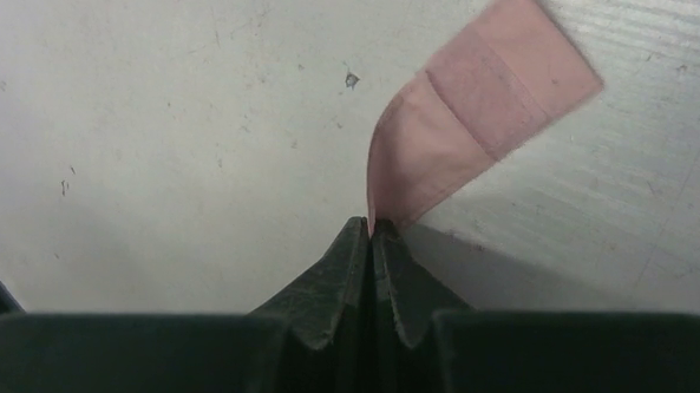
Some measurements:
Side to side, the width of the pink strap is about 3.2 cm.
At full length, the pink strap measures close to 6.9 cm.
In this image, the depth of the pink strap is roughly 12.5 cm.
